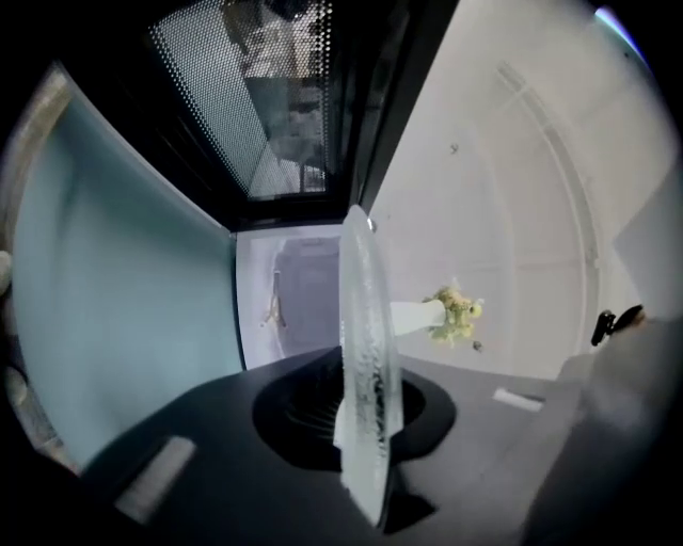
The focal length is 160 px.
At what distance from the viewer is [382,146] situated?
0.389 ft

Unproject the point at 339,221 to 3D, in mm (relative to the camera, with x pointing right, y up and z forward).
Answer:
(-8, 78, 248)

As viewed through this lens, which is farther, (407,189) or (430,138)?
(407,189)

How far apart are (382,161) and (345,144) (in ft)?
0.129

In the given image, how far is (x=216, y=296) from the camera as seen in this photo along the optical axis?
0.204m

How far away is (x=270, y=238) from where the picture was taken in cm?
26.1

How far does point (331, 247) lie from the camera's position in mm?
476

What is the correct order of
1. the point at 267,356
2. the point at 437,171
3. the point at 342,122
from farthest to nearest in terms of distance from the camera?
the point at 437,171 → the point at 267,356 → the point at 342,122

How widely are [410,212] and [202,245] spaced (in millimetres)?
4486

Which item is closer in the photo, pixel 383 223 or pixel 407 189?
pixel 407 189

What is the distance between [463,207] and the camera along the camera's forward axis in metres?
2.452

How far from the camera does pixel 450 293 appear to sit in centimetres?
40.6

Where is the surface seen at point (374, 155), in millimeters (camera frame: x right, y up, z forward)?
(27, 108, 129)

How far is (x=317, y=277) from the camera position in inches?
20.19

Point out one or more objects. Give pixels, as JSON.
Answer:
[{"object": "turntable plate", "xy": [365, 351]}]

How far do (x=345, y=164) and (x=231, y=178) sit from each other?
12.6 centimetres

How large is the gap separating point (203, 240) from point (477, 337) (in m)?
3.472

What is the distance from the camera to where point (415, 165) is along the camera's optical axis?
3033 mm
